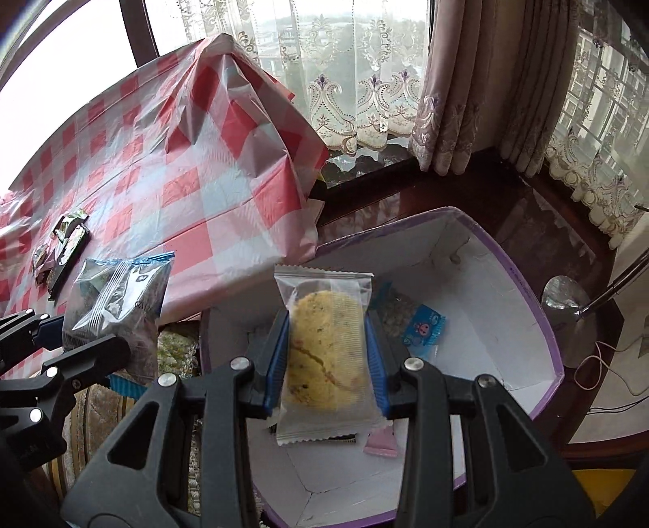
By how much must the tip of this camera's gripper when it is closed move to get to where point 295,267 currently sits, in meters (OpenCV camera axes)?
(-0.019, -0.029, 0.001)

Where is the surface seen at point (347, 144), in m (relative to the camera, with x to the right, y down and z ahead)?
(0.081, -0.464, 1.002)

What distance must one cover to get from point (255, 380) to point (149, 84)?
668 millimetres

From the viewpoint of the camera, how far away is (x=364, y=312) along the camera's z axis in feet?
0.380

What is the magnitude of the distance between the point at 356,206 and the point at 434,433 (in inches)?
43.97

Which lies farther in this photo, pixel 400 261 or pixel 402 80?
pixel 402 80

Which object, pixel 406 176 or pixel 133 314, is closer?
pixel 133 314

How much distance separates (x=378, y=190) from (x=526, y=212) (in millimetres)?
966

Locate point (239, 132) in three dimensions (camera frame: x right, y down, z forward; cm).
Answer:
(-10.2, -13.7, 24.9)

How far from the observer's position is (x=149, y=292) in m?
0.115

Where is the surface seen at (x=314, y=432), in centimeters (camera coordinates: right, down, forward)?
(-0.7, 8.3, 9.4)

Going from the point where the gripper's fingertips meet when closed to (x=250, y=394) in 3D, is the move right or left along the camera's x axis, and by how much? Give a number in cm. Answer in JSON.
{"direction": "left", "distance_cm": 2.6}

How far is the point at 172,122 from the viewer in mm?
325

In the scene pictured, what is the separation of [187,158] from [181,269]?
198 millimetres

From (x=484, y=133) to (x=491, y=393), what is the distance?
1.464m

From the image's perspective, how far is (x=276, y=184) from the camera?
0.232m

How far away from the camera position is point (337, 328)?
11.1 cm

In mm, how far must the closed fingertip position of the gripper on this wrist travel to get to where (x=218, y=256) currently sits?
137

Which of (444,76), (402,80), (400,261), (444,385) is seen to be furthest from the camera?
(402,80)

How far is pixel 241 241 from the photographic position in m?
0.220

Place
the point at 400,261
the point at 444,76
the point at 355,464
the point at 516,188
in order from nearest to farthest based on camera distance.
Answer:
the point at 355,464 → the point at 400,261 → the point at 444,76 → the point at 516,188

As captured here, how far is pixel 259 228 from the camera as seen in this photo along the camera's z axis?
0.227 metres

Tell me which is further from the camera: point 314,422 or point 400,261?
point 400,261

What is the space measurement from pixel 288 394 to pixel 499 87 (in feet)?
4.509

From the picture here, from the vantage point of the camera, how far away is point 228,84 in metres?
0.238

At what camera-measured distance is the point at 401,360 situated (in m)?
0.082

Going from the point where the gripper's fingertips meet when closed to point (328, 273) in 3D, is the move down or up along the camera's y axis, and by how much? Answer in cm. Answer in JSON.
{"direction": "up", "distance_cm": 2.6}
